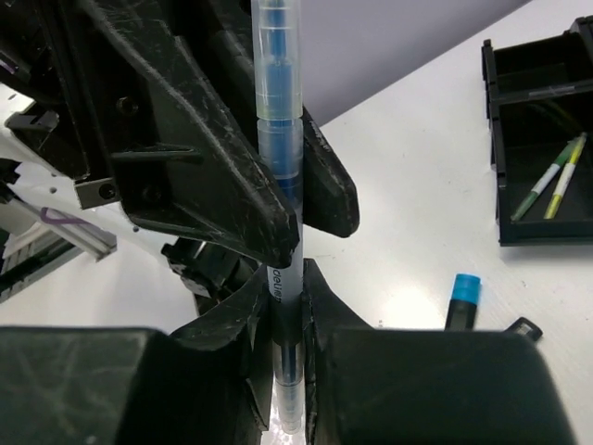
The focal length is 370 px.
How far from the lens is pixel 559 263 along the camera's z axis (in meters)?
0.385

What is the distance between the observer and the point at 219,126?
0.084m

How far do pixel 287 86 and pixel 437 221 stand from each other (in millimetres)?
436

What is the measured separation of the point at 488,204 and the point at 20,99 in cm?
48.7

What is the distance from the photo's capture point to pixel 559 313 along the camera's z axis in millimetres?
358

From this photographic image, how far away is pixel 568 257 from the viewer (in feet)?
1.263

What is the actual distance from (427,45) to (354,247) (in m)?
0.468

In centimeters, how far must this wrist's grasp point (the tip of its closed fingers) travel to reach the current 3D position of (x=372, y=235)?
36.4

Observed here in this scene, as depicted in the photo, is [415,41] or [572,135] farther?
[415,41]

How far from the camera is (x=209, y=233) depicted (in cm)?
10.1

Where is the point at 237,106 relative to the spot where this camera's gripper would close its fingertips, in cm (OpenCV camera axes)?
(-1.4, -5.2, -4.3)

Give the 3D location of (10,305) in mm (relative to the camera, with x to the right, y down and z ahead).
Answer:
(-600, 175, 733)

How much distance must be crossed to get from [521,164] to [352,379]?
52.6 cm

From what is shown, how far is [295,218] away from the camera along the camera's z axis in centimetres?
7.8

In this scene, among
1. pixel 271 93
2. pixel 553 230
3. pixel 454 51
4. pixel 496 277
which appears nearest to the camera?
pixel 271 93

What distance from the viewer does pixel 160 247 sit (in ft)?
1.314

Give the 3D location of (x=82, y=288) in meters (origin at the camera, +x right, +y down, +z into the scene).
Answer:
(-0.416, 0.129, 0.672)

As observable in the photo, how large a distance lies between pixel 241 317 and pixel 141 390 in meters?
0.054

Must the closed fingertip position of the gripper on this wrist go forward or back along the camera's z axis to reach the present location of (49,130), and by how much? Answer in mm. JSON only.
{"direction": "forward", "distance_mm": 76}

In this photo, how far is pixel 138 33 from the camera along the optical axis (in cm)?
9.3

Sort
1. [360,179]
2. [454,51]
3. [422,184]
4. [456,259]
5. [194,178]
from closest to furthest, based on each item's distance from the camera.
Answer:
1. [194,178]
2. [456,259]
3. [422,184]
4. [360,179]
5. [454,51]

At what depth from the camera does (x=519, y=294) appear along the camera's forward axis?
15.08 inches

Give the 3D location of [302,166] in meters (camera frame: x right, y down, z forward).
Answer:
(-0.001, -0.013, 0.087)

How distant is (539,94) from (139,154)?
0.474 m

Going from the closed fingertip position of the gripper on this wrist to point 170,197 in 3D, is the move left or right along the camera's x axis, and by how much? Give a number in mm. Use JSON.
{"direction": "left", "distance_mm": 40}

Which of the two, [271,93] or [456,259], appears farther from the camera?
[456,259]

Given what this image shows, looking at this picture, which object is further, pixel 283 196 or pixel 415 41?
pixel 415 41
